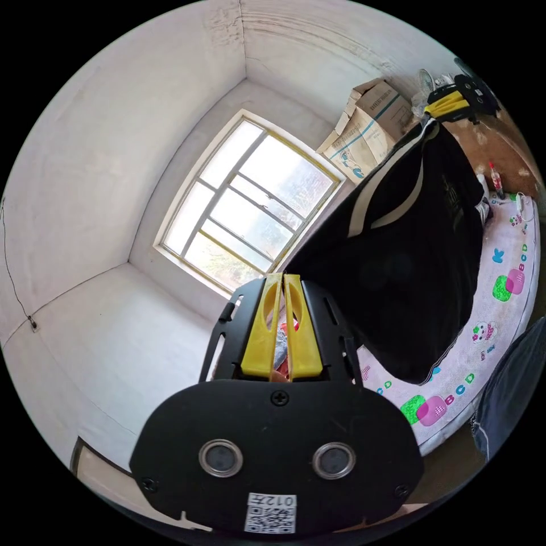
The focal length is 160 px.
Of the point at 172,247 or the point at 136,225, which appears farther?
the point at 172,247

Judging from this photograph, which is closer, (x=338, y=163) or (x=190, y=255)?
(x=338, y=163)

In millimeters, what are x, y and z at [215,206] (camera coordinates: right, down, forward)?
(-955, -1105, 2239)

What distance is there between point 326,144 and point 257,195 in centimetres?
123.7

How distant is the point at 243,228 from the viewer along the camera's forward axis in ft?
7.96

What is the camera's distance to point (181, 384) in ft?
4.48

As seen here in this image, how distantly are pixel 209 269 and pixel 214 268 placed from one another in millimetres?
86

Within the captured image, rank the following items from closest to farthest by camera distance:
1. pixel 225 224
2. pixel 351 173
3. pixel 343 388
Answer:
1. pixel 343 388
2. pixel 351 173
3. pixel 225 224

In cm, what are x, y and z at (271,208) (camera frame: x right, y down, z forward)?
(-7.9, -107.8, 235.0)

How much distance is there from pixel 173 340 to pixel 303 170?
3.10 meters

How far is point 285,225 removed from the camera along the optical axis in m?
2.48

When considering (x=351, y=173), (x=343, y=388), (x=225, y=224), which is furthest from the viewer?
(x=225, y=224)

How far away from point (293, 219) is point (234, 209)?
0.95 meters

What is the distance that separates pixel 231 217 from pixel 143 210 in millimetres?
1461

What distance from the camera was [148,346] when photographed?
56.42 inches

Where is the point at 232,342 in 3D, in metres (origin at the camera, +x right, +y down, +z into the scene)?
(-0.021, 0.031, 0.071)

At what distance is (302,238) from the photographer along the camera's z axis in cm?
231.9

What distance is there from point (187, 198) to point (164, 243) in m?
0.88

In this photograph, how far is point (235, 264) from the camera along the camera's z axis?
2638 mm

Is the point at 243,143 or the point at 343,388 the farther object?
the point at 243,143

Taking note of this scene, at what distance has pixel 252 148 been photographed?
1918 mm

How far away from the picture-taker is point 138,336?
4.670ft

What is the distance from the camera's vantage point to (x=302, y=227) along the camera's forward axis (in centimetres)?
249.6
